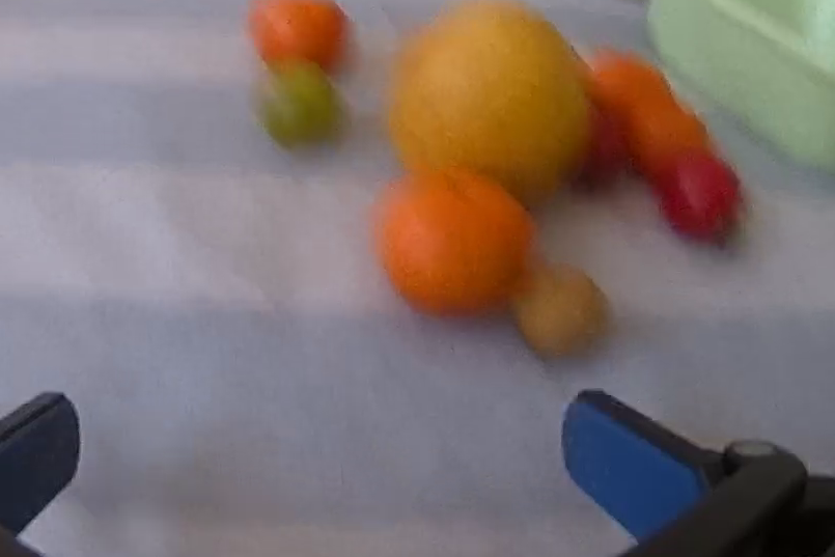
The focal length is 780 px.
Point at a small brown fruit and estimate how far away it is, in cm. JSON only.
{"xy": [560, 308], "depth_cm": 19.5}
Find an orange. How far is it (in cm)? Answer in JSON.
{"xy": [452, 241], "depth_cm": 19.7}
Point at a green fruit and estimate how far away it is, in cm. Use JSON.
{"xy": [299, 102], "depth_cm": 26.3}
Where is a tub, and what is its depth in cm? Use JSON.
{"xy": [830, 87], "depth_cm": 23.9}
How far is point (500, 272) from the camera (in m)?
0.200
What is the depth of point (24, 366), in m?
0.194
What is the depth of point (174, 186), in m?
0.261
